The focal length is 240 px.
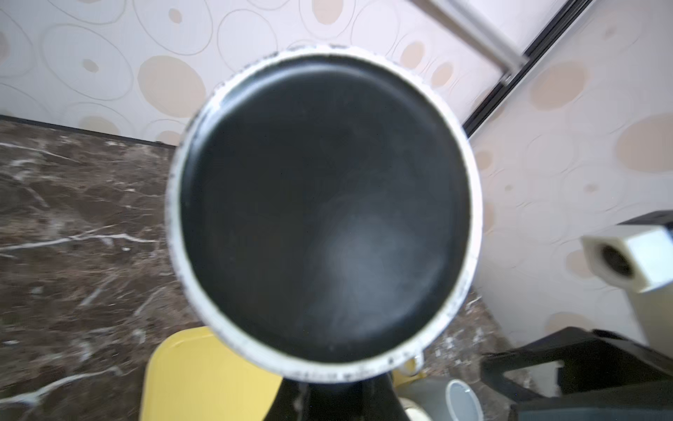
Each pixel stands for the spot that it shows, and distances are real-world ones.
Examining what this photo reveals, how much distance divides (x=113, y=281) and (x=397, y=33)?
627mm

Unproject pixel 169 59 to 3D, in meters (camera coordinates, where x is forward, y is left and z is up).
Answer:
(0.407, 0.283, 0.246)

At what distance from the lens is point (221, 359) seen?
0.291m

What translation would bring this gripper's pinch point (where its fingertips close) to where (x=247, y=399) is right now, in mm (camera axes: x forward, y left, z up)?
(185, 101, -157)

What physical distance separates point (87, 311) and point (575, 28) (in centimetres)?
104.1

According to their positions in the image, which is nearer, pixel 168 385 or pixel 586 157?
pixel 168 385

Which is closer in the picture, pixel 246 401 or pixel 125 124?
pixel 246 401

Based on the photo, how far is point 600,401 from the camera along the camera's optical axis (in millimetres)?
119

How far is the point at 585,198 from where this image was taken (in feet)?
1.736

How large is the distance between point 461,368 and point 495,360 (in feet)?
1.197

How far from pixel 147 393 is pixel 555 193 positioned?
0.832 m

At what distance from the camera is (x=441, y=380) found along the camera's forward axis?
0.310 m

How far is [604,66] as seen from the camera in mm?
516

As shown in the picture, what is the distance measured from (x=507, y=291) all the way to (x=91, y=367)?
829 mm

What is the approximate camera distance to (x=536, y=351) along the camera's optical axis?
0.164m

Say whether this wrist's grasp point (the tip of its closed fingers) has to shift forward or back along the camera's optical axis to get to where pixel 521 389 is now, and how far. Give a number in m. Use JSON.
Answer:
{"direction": "forward", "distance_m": 0.070}

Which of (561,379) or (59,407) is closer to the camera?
(561,379)

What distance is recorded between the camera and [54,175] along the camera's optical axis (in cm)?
34.2

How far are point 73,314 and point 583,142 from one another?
3.080 ft

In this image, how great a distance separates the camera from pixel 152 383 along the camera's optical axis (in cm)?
24.8

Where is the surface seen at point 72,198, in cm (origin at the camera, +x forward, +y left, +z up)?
(33.3, 37.0, 1.7)

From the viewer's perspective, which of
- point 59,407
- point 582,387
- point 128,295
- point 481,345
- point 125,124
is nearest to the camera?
point 582,387

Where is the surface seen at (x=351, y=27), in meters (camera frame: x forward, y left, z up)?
(0.459, -0.035, 0.335)

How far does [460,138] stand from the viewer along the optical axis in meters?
0.066

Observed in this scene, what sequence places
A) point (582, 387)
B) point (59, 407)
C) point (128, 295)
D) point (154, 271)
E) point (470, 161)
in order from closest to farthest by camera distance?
point (470, 161) < point (582, 387) < point (59, 407) < point (128, 295) < point (154, 271)

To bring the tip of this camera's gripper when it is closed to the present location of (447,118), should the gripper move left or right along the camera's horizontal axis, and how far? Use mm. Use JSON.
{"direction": "right", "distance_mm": 33}

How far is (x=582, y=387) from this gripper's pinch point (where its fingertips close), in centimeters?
19.3
